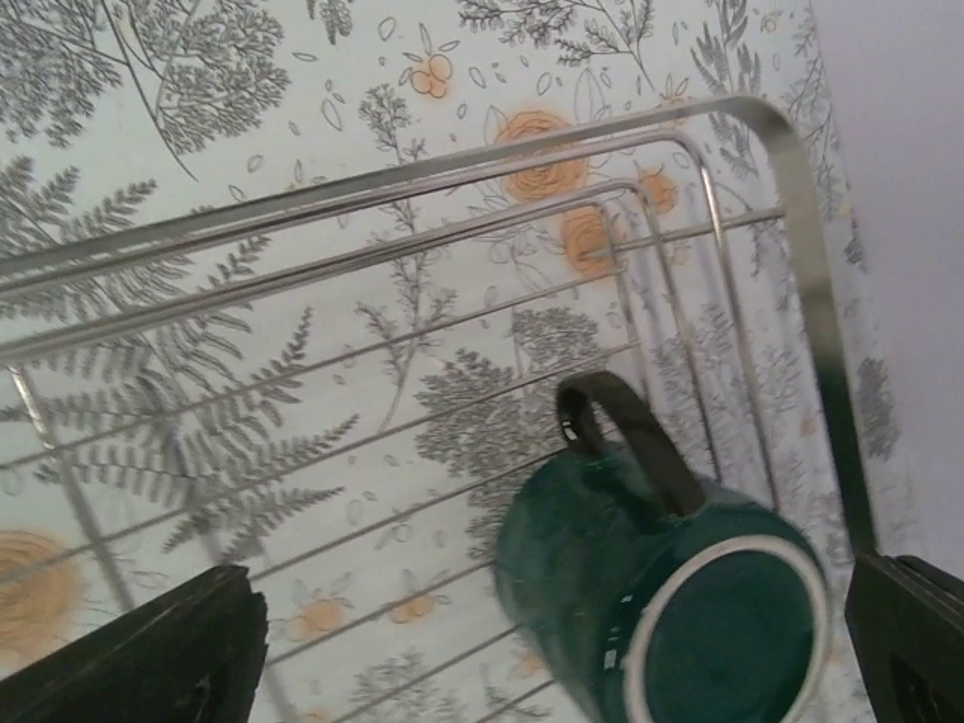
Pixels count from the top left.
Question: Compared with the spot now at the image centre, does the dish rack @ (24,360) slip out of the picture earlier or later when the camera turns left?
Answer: later

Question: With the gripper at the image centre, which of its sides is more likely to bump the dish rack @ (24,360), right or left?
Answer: left

